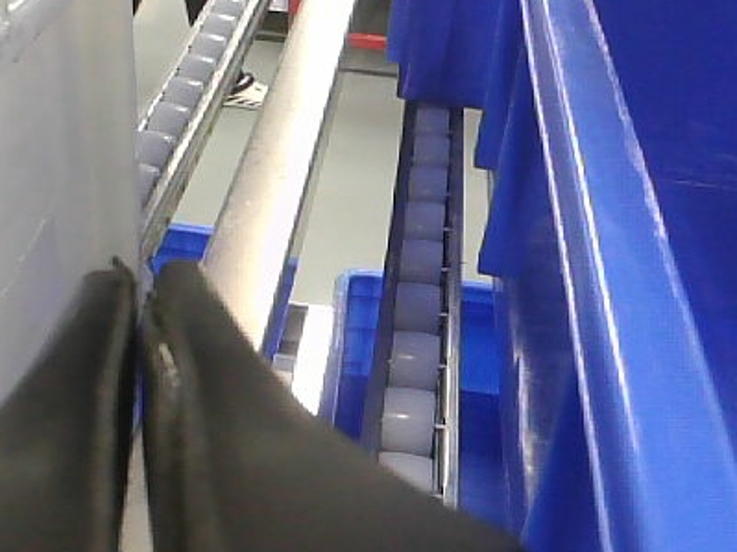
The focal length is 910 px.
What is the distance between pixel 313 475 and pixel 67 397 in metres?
0.028

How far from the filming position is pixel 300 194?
0.440m

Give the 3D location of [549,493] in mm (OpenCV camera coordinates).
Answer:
(44, 53, 231)

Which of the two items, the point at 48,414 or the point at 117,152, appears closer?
the point at 48,414

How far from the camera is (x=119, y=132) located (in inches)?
12.65

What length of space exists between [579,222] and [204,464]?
0.137 m

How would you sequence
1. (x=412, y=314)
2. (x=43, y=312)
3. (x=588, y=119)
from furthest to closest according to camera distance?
(x=412, y=314) → (x=43, y=312) → (x=588, y=119)

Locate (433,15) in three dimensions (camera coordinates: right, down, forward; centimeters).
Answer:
(3.9, -15.9, 55.7)

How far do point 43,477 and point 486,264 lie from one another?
0.393 m

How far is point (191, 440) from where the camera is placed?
0.246ft

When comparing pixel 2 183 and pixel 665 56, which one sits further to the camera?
pixel 665 56

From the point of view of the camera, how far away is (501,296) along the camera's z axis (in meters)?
0.424

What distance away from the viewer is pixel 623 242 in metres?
0.183

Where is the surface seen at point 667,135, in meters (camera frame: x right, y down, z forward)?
(0.162, -0.077, 0.516)

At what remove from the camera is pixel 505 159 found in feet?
1.338

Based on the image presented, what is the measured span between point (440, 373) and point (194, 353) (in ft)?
1.157

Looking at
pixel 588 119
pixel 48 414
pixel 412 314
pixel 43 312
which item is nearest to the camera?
pixel 48 414

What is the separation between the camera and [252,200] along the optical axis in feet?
1.414

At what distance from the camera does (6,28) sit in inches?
8.16

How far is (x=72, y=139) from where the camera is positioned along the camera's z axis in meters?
0.282

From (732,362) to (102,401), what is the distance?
0.376 meters

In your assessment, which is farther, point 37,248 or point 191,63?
point 191,63

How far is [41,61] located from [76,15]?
2.7 cm
